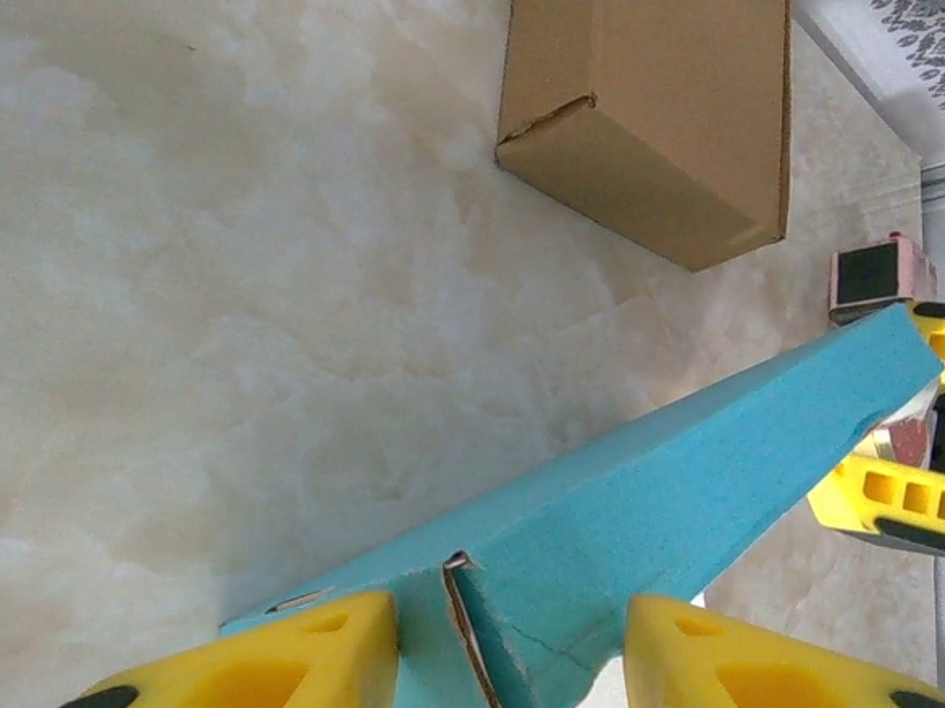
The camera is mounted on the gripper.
Horizontally, the brown cardboard box located at (643, 113) is offset from the gripper to the right.
Along the gripper's pointing direction, the brown cardboard box located at (643, 113) lies ahead of the fingertips by 0.197 metres.
The lateral and vertical move bringing the gripper in line with the paper box located at (511, 589) is 0.000 metres to the left and 0.010 metres up.
For the arm to point straight at the brown cardboard box located at (643, 113), its up/down shift in the gripper's own frame is 0.062 metres up.
